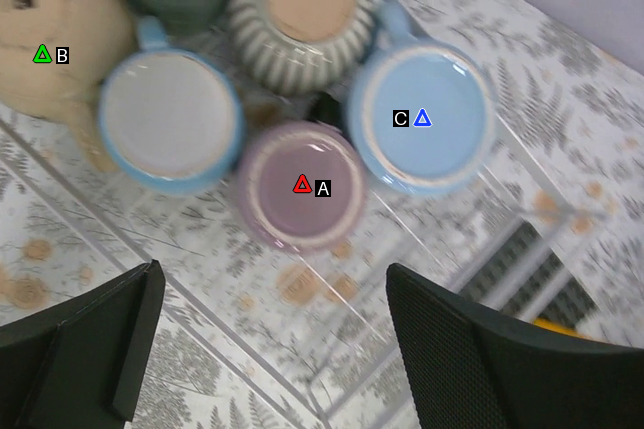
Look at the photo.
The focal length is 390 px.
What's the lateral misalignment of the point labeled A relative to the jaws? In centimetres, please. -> right 1.6
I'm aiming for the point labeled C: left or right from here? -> right
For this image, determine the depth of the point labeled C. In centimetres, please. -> 24.5
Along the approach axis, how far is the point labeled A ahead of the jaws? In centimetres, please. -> 8.5
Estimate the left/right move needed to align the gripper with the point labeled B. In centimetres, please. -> left 12.7
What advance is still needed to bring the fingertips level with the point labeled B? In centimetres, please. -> 12.0
